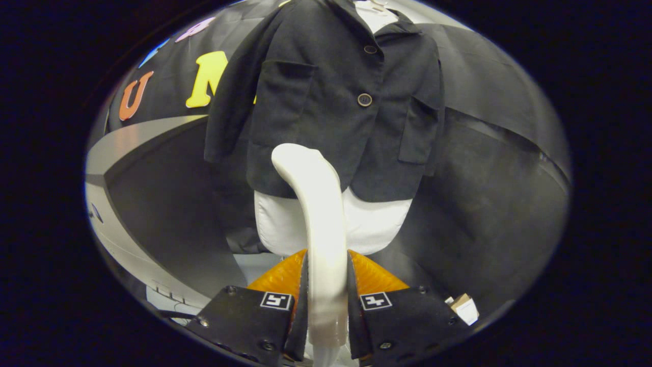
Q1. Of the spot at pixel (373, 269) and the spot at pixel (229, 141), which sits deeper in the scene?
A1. The spot at pixel (229, 141) is the more distant one.

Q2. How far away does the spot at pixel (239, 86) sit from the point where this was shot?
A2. It's about 190 millimetres away.

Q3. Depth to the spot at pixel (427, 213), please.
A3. Approximately 562 millimetres.

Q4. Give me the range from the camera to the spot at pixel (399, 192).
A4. About 305 millimetres from the camera.

